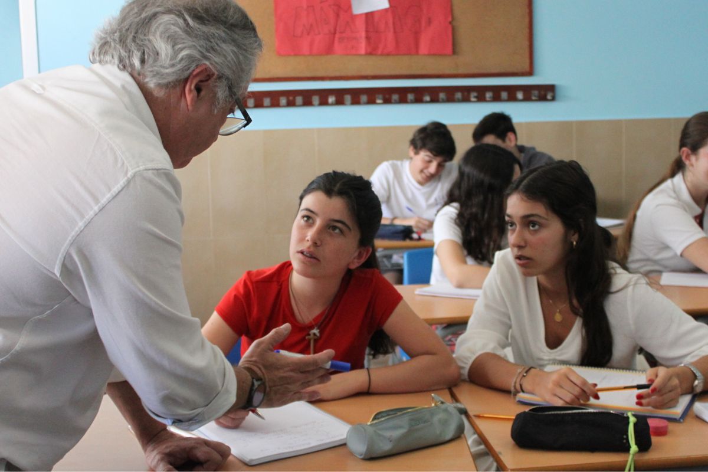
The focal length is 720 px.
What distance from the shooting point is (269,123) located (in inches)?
195

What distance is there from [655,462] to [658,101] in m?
4.34

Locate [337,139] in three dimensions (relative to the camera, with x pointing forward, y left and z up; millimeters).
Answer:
(4961, 111, 662)

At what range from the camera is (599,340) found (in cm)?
197

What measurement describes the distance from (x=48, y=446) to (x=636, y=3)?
503cm

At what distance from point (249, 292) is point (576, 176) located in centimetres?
98

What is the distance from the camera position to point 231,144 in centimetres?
493

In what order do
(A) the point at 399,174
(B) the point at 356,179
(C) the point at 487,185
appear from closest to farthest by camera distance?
(B) the point at 356,179
(C) the point at 487,185
(A) the point at 399,174

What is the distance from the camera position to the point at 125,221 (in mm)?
941

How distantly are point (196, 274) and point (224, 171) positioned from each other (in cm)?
74

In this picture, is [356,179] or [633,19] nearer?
[356,179]

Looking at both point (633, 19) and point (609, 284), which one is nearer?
point (609, 284)

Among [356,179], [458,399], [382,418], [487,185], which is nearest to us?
[382,418]

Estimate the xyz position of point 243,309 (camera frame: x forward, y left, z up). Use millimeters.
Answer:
(2006, 307, -204)

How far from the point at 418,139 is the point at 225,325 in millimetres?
2823

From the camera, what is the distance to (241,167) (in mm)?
4977

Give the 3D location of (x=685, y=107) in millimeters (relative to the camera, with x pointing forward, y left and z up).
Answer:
(5125, -2354, 910)

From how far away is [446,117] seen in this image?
5.03 metres

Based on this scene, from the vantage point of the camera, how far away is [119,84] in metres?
1.11

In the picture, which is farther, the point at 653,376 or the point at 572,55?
the point at 572,55

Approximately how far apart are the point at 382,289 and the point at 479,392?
420mm

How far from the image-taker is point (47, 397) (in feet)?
3.51

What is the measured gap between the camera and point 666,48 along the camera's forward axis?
5.08 m
